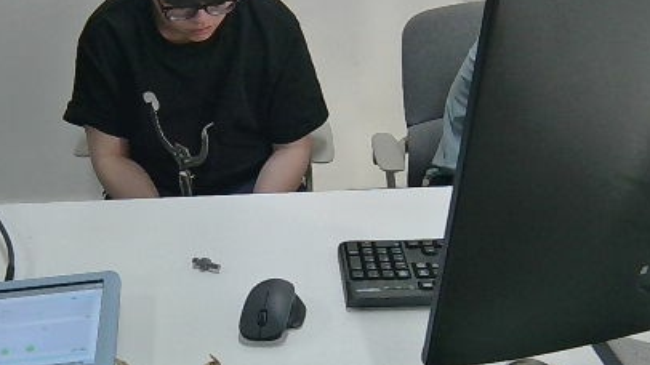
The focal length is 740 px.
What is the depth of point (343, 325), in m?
0.88
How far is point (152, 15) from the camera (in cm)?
142.6
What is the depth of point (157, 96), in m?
1.48
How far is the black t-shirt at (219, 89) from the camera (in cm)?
152.5
